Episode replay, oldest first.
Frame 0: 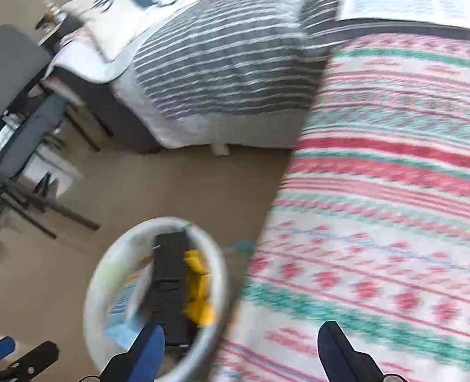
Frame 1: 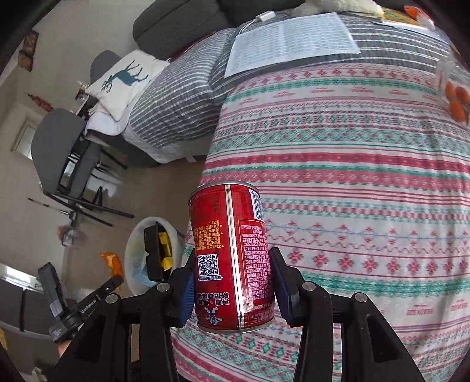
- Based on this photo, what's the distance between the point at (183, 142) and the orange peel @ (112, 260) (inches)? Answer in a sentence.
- The orange peel @ (112, 260) lies at a distance from the point at (183, 142) of about 20.5 inches.
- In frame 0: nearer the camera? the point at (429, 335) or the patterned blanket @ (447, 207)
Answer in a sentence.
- The nearer to the camera, of the point at (429, 335) and the patterned blanket @ (447, 207), is the point at (429, 335).
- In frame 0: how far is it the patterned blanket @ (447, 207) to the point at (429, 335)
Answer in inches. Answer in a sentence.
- The vector from the patterned blanket @ (447, 207) to the point at (429, 335) has a length of 3.6 inches.
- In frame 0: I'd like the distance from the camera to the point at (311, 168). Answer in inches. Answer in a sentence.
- The point at (311, 168) has a depth from the camera of 9.6 inches.
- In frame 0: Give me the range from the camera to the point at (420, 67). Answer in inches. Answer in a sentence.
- The camera is separated from the point at (420, 67) by 9.8 inches.
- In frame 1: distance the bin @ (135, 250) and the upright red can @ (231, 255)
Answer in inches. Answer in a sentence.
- Measured in 3D, the distance from the bin @ (135, 250) to the upright red can @ (231, 255) is 15.4 inches.
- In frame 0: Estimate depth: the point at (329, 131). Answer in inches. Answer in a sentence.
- Measured from the camera, the point at (329, 131) is 10.1 inches away.
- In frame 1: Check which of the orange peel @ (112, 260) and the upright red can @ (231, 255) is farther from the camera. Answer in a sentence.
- Between the orange peel @ (112, 260) and the upright red can @ (231, 255), the one lying at greater depth is the orange peel.
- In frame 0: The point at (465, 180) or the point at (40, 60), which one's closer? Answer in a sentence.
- The nearer to the camera, of the point at (40, 60) and the point at (465, 180), is the point at (465, 180).
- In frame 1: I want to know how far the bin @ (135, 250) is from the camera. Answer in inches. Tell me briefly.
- The depth of the bin @ (135, 250) is 15.2 inches.
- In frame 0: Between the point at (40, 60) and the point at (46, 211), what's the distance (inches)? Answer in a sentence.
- The actual distance between the point at (40, 60) and the point at (46, 211) is close to 36.3 inches.
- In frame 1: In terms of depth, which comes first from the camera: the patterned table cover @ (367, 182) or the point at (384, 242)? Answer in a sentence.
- Comparing the patterned table cover @ (367, 182) and the point at (384, 242), the smaller distance from the camera belongs to the point at (384, 242).
